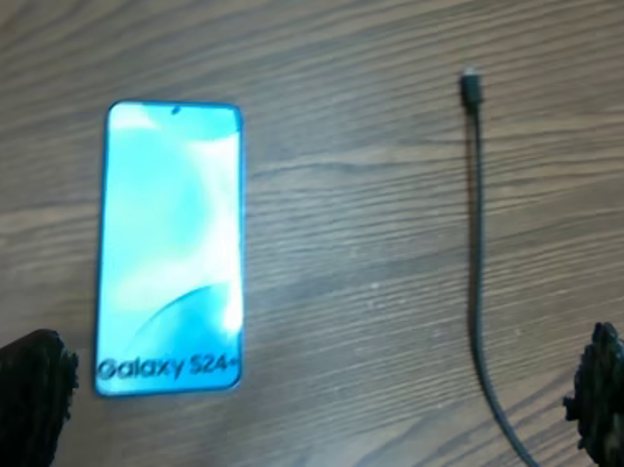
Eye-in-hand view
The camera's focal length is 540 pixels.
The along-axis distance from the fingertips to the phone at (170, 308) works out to 15 cm.
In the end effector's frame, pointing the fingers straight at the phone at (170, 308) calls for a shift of 9 cm to the left and 12 cm down.
